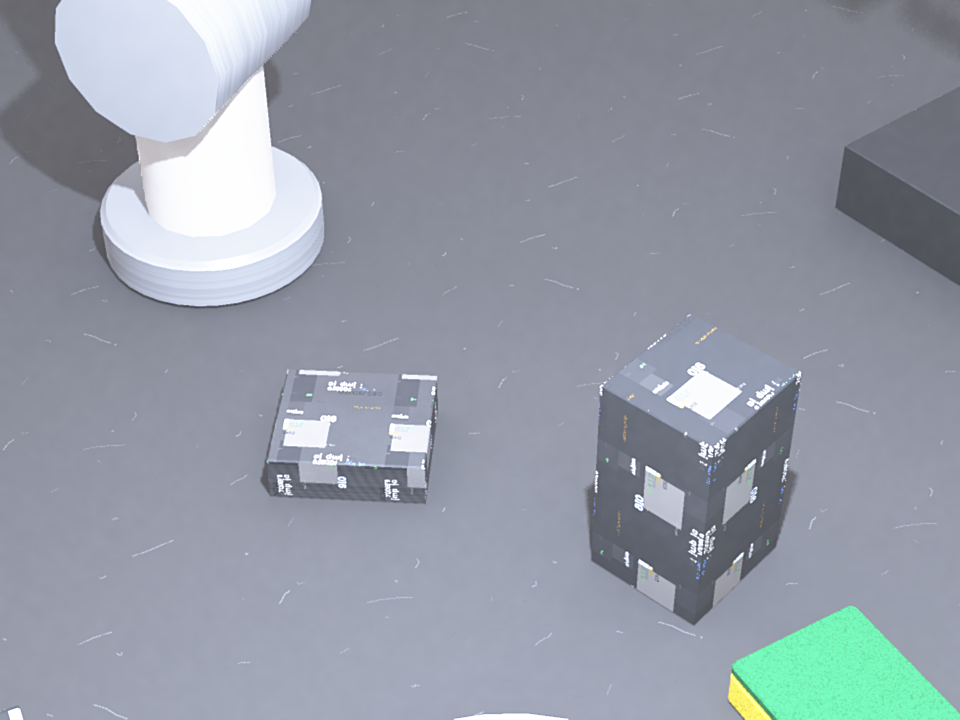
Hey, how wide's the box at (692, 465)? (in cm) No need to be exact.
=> I'd estimate 10 cm.
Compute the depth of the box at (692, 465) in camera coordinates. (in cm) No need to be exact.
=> Its depth is about 85 cm.
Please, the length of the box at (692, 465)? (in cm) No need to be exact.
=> Around 15 cm, longest side.
